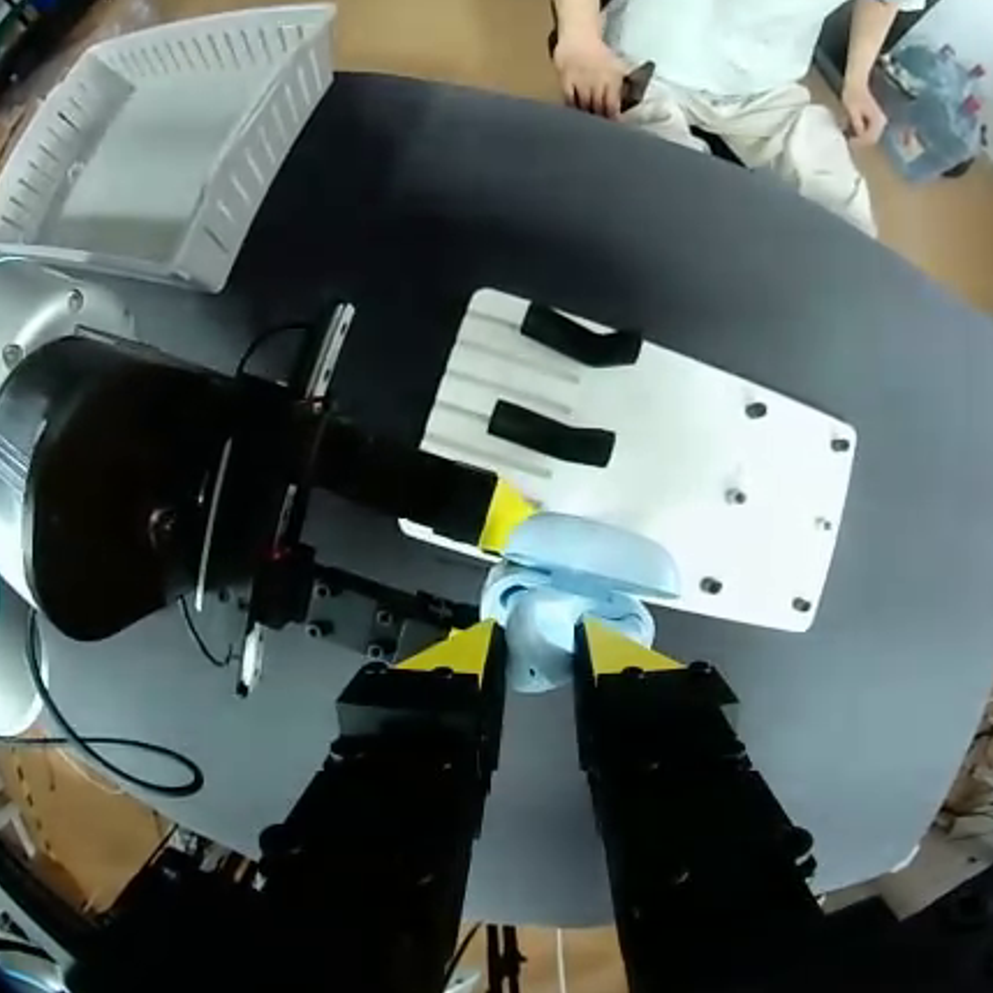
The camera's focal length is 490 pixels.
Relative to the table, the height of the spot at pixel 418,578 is 0.0 inches.
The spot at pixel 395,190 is 0.0 inches above the table.
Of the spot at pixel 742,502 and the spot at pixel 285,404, the spot at pixel 742,502 is lower.
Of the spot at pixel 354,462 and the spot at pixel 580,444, the spot at pixel 580,444 is lower.
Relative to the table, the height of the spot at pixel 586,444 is 1.5 inches.
